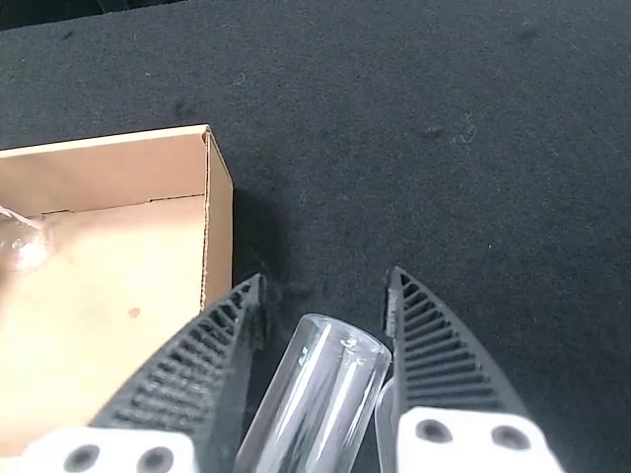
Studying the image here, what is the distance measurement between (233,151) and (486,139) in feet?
0.494

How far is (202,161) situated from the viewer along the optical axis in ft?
0.783

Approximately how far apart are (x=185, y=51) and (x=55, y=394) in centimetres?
24.2

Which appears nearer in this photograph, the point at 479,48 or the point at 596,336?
the point at 596,336

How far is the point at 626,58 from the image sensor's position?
27.2 centimetres

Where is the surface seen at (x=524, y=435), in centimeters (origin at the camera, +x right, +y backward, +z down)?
(3.8, -7.9, 3.6)

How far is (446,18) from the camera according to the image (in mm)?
311

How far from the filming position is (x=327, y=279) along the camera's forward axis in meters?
0.228

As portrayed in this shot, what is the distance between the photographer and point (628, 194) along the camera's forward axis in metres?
0.229

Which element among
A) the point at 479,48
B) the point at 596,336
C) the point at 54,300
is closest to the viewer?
the point at 596,336

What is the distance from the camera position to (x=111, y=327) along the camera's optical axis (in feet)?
0.748

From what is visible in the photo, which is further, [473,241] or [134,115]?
[134,115]

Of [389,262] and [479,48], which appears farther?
[479,48]

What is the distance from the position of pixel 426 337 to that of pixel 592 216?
16.8 centimetres

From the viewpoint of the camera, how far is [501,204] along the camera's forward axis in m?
0.236

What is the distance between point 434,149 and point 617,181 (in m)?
0.094

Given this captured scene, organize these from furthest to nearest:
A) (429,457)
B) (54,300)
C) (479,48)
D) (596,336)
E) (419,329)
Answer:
(479,48) > (54,300) > (596,336) > (419,329) > (429,457)

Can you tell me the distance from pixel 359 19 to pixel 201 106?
130 millimetres

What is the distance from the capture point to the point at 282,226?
0.247 meters

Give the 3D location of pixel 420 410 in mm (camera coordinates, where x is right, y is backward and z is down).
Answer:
(21, -83, 33)

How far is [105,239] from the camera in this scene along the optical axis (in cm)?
25.4

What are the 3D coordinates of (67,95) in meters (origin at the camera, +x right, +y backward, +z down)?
(-0.175, -0.325, -0.098)

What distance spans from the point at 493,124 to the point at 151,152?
0.631 ft
